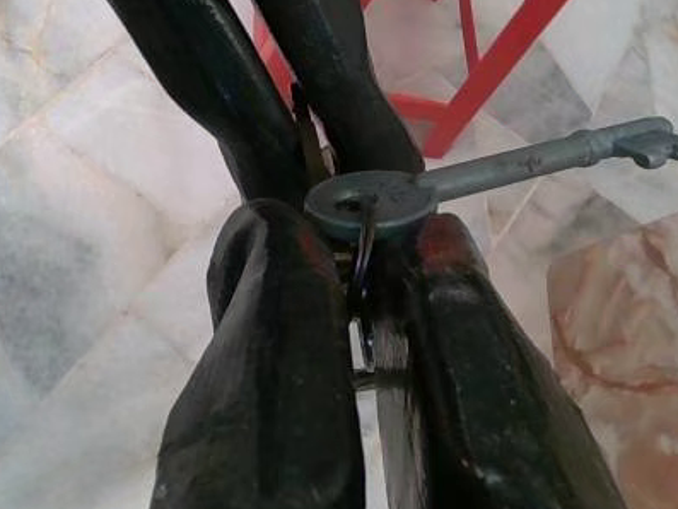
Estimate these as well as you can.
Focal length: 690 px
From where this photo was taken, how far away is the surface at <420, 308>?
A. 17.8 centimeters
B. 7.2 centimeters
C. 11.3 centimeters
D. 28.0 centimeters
B.
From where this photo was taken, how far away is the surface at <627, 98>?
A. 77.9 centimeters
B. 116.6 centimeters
B.
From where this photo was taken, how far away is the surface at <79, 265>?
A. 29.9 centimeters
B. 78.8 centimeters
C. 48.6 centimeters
B.
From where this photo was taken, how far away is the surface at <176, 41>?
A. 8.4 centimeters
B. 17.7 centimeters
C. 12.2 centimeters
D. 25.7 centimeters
C.
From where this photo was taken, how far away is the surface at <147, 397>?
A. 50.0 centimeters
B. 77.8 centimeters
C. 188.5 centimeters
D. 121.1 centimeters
B.
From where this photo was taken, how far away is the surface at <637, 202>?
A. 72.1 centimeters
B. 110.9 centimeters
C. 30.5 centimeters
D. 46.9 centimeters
B.
